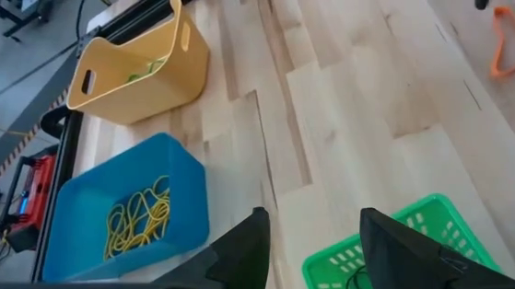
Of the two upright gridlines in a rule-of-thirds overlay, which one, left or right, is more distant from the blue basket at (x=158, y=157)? Right.
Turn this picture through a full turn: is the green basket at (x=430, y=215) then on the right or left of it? Right.
